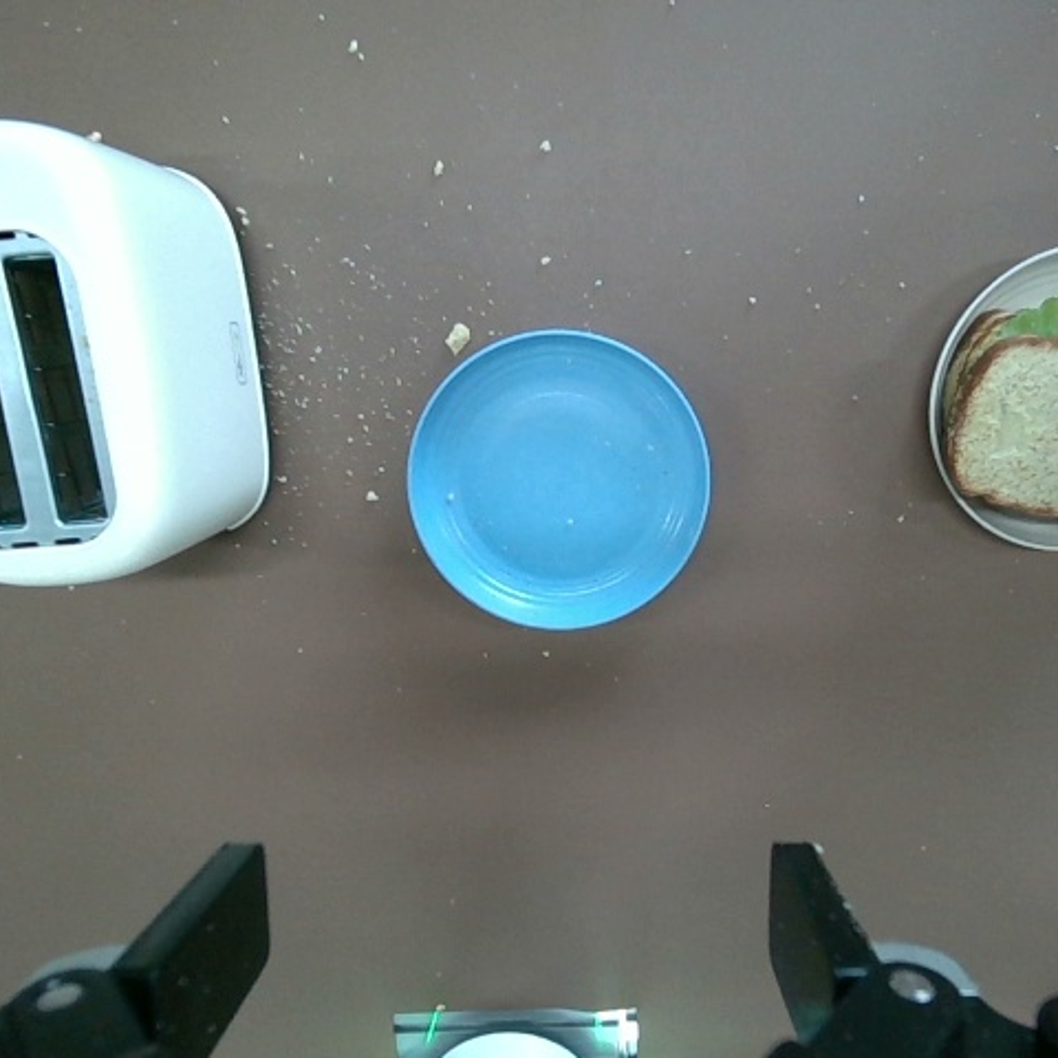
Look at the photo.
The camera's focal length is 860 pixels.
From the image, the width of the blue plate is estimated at one hundred ninety-seven millimetres.
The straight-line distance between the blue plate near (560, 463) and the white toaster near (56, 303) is two hundred ninety-nine millimetres.
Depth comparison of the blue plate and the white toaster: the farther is the blue plate.
